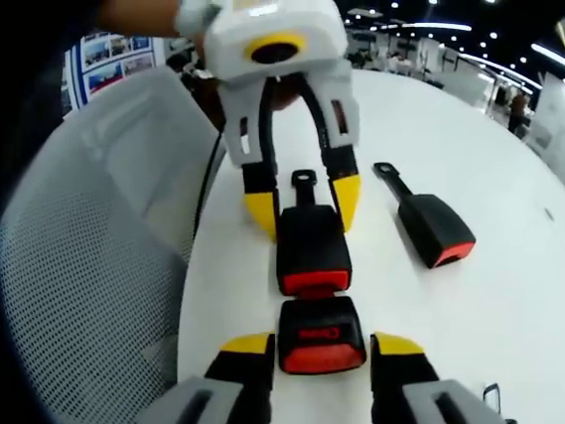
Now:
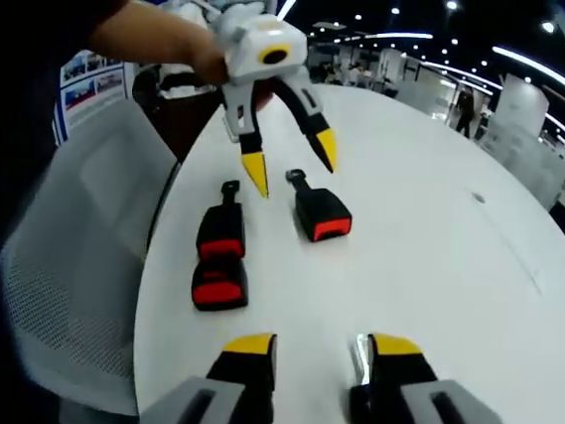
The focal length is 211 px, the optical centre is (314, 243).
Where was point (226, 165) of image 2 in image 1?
[293, 148]
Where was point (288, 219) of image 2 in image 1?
[390, 228]
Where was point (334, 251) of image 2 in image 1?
[451, 280]
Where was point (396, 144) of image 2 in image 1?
[469, 142]
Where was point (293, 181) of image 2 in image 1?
[386, 177]
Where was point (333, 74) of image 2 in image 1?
[370, 62]
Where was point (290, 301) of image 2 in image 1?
hidden
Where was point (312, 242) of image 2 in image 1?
[427, 267]
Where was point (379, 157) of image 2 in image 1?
[461, 156]
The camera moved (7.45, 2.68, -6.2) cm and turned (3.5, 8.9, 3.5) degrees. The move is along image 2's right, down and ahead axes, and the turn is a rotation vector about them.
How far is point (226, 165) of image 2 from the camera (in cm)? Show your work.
In image 1: (293, 148)
Lens distortion: too large to triangulate
Estimated depth ≈ 34.2 cm
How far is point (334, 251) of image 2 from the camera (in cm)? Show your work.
In image 1: (451, 280)
Lens distortion: too large to triangulate
Estimated depth ≈ 23.0 cm
